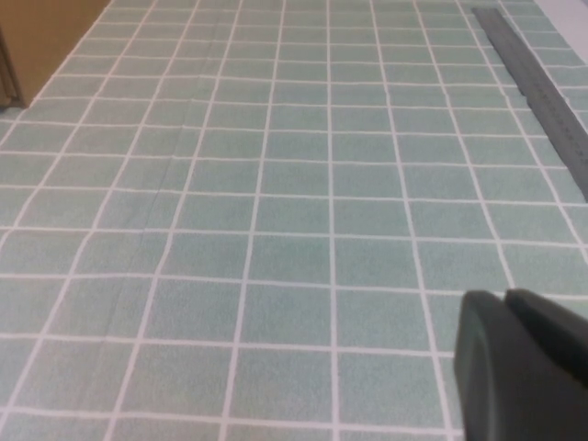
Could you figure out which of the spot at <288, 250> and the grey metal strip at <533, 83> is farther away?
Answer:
The grey metal strip at <533, 83>
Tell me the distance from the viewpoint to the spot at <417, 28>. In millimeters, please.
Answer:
Approximately 573mm
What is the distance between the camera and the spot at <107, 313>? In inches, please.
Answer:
Approximately 11.4in
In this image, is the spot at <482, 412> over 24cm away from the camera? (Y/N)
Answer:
N
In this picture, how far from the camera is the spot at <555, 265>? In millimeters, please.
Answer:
Approximately 317mm
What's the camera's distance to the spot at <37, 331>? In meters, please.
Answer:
Approximately 0.281m
